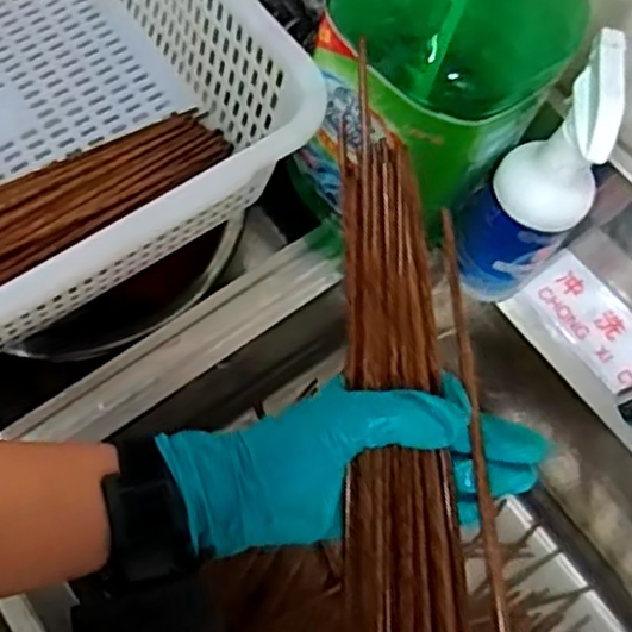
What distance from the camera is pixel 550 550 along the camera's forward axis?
875 millimetres

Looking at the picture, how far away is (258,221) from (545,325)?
373 mm

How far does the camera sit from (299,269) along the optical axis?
0.70 metres

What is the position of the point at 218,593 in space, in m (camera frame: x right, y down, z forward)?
(-0.096, 0.258, 0.781)

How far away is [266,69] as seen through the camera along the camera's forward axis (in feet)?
2.00

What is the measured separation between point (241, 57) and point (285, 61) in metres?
0.06

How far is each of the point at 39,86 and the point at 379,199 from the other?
0.43 metres

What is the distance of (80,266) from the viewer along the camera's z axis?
495 millimetres

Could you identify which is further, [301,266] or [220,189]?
[301,266]

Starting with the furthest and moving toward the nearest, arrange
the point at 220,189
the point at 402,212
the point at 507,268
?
the point at 507,268, the point at 220,189, the point at 402,212

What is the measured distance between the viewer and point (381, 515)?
420mm

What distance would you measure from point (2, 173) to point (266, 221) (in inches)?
14.79

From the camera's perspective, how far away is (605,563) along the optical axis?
876 millimetres

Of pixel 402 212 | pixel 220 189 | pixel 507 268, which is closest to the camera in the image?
pixel 402 212

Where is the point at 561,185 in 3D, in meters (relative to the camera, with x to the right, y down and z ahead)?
(0.161, -0.090, 0.570)

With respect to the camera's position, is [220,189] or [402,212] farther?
[220,189]

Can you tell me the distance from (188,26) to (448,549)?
463mm

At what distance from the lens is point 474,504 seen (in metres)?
0.44

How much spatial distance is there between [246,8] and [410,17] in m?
0.13

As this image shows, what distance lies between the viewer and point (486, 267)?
66.7cm

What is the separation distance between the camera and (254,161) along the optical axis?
54.4cm

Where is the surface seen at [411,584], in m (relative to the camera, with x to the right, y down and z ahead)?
(0.043, 0.129, 0.417)
